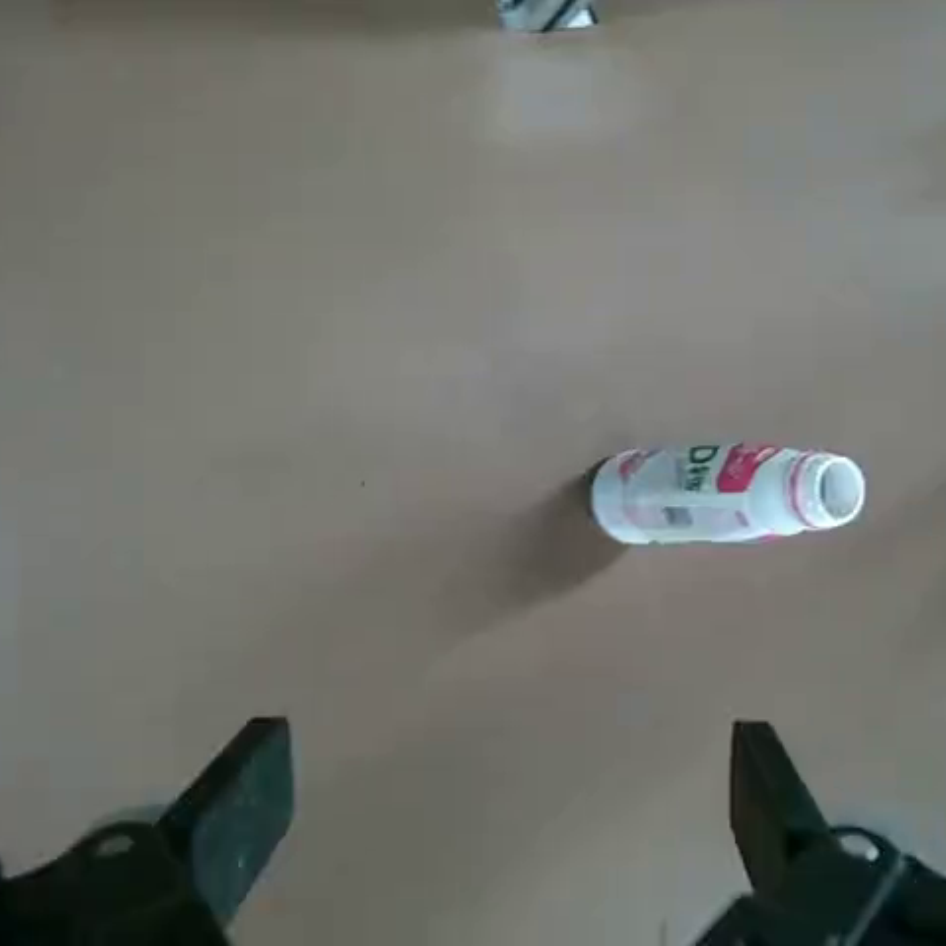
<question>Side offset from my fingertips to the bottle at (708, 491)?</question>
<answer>Maybe 9 cm right.</answer>
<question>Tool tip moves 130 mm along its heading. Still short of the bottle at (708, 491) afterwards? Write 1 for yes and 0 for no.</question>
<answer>1</answer>
